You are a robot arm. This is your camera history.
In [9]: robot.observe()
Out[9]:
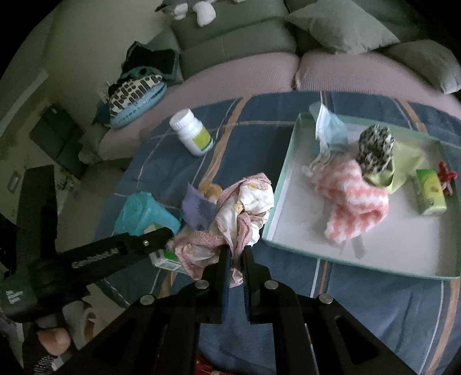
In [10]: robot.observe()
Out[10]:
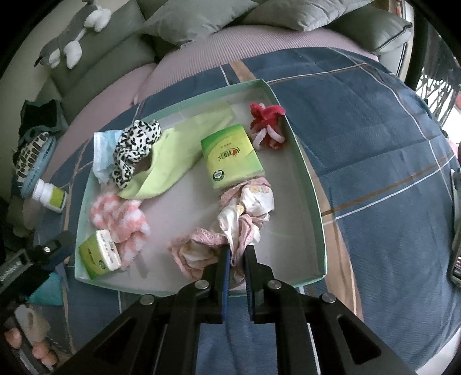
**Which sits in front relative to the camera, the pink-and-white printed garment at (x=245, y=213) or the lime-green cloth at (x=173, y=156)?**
pink-and-white printed garment

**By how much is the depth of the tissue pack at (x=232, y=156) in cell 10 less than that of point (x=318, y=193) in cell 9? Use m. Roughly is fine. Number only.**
0.07

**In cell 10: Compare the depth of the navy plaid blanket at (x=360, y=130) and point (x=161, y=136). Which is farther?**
point (x=161, y=136)

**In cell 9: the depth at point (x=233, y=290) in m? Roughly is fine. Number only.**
0.20

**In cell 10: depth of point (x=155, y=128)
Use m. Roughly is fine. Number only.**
0.17

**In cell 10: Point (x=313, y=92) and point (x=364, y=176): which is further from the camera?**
point (x=313, y=92)

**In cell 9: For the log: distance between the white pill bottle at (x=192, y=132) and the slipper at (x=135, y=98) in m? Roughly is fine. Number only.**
0.86

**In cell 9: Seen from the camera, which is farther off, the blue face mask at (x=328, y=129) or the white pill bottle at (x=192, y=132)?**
white pill bottle

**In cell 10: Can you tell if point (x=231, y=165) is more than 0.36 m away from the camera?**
nope

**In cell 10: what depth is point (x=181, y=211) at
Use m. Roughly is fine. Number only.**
0.18

